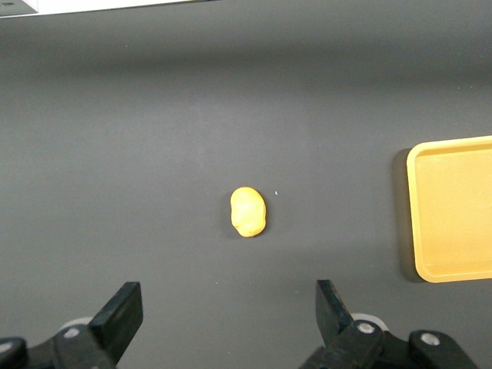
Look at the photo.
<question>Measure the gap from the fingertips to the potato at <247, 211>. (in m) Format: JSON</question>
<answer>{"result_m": 0.384}</answer>
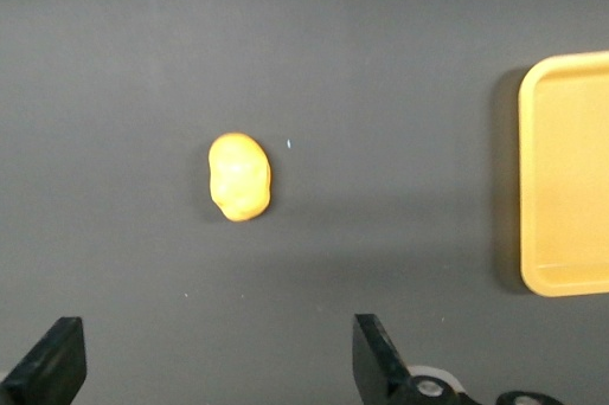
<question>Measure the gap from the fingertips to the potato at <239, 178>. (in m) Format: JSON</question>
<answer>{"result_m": 0.320}</answer>
